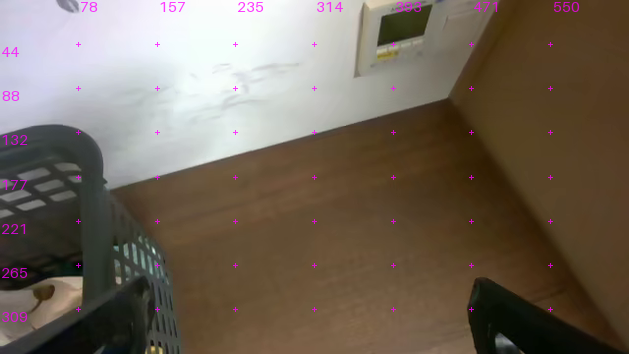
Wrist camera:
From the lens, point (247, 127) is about 57.8 cm away.
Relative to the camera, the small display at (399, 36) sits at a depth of 49.3 cm.
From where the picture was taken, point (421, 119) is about 66.7 cm away.
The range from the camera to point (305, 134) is 64.9 cm.
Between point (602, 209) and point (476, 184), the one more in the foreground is point (602, 209).
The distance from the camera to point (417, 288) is 49.8 cm.
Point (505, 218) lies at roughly 55.0 cm from the camera.
